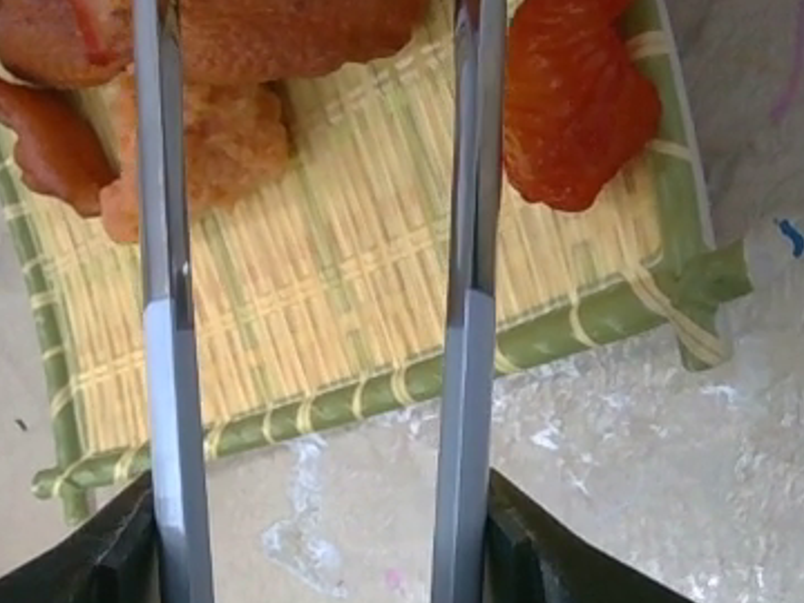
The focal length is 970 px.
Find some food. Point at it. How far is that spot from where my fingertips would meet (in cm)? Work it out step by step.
Where the fingertips would meet: pixel (322, 498), depth ~ 14.8 cm
Food: pixel (63, 161), depth ~ 26.7 cm
Forward = object depth - fingertip depth = 26.7 - 14.8 = 11.9 cm
Right of the fingertips ~ -7.3 cm
Down from the fingertips ~ -7.2 cm
Distance = sqrt(forward**2 + right**2 + down**2) = sqrt(11.9**2 + (-7.3)**2 + (-7.2)**2) = 15.7 cm
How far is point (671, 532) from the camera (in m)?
0.204
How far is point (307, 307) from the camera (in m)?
0.242
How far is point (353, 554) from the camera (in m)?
0.263
